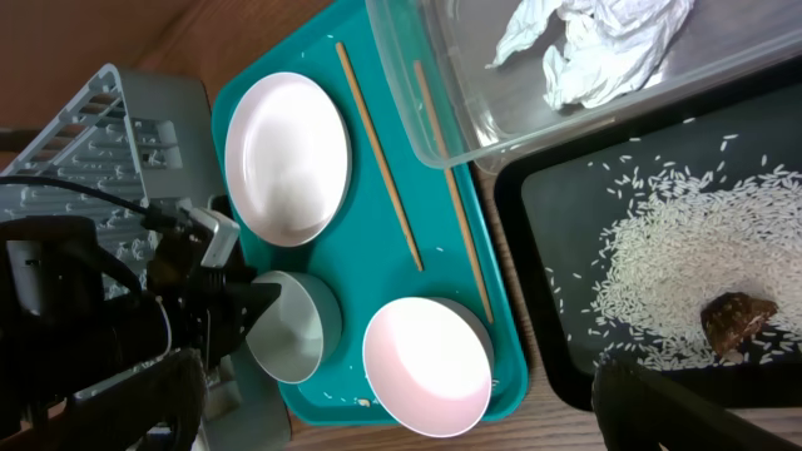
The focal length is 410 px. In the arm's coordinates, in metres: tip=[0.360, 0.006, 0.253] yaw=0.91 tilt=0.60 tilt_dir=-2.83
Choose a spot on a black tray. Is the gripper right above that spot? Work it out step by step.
Black tray: at (749, 107)
Going straight down, the gripper lands at: (562, 239)
Offset right in the image: about 0.108 m
Offset up in the image: about 0.093 m
Image right, in the arm's axes = (cos(yaw), sin(yaw)) = (cos(0.91), sin(0.91)) = (0.614, 0.790)
Image up, in the arm's axes = (-sin(yaw), cos(yaw)) = (-0.790, 0.614)
Move = offset right * image right + offset up * image up = 0.108 * (0.614, 0.790) + 0.093 * (-0.790, 0.614) = (-0.007, 0.142) m
Target = tip + move = (0.360, 0.006) + (-0.007, 0.142) = (0.353, 0.148) m
Length of the move = sqrt((-0.007)^2 + 0.142^2) = 0.142 m
Lined up (within 0.02 m)? 0.142 >= 0.02, so no
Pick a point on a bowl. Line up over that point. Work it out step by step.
Bowl: at (427, 346)
Going straight down, the gripper lands at: (562, 239)
Offset right in the image: about -0.111 m
Offset up in the image: about -0.107 m
Image right, in the arm's axes = (cos(yaw), sin(yaw)) = (cos(0.91), sin(0.91)) = (0.614, 0.790)
Image up, in the arm's axes = (-sin(yaw), cos(yaw)) = (-0.790, 0.614)
Move = offset right * image right + offset up * image up = -0.111 * (0.614, 0.790) + (-0.107) * (-0.790, 0.614) = (0.016, -0.153) m
Target = tip + move = (0.360, 0.006) + (0.016, -0.153) = (0.376, -0.147) m
Length of the move = sqrt(0.016^2 + (-0.153)^2) = 0.154 m
Lined up already (within 0.02 m)? 0.154 >= 0.02, so no
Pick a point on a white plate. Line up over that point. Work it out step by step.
White plate: at (288, 152)
Going straight down, the gripper lands at: (562, 239)
Offset right in the image: about -0.289 m
Offset up in the image: about 0.077 m
Image right, in the arm's axes = (cos(yaw), sin(yaw)) = (cos(0.91), sin(0.91)) = (0.614, 0.790)
Image up, in the arm's axes = (-sin(yaw), cos(yaw)) = (-0.790, 0.614)
Move = offset right * image right + offset up * image up = -0.289 * (0.614, 0.790) + 0.077 * (-0.790, 0.614) = (-0.238, -0.181) m
Target = tip + move = (0.360, 0.006) + (-0.238, -0.181) = (0.122, -0.175) m
Length of the move = sqrt((-0.238)^2 + (-0.181)^2) = 0.299 m
Lined up already (within 0.02 m)? 0.299 >= 0.02, so no
